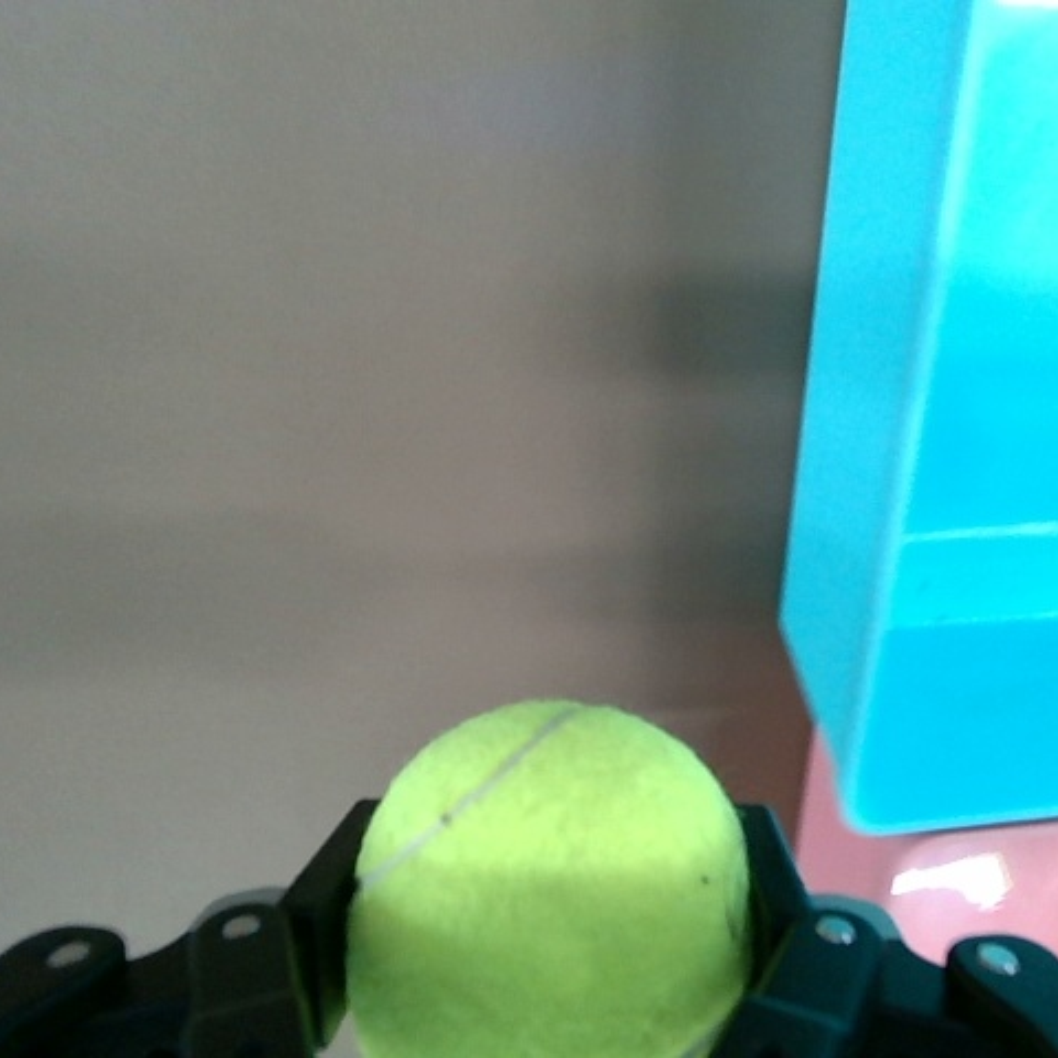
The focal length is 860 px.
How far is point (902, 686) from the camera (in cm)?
29.5
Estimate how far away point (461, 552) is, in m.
0.295
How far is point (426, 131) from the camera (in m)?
0.238
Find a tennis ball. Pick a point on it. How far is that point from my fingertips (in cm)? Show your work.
Where the fingertips would meet: pixel (568, 843), depth ≈ 16.4 cm
Tennis ball: pixel (547, 909), depth ≈ 11.8 cm
Forward = object depth - fingertip depth = 11.8 - 16.4 = -4.6 cm
Right of the fingertips ≈ 0.0 cm
Down from the fingertips ≈ -0.7 cm
Distance = sqrt(forward^2 + right^2 + down^2) = sqrt((-4.6)^2 + 0.0^2 + (-0.7)^2) = 4.7 cm
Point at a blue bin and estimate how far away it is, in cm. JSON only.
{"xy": [1052, 607], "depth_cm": 33.8}
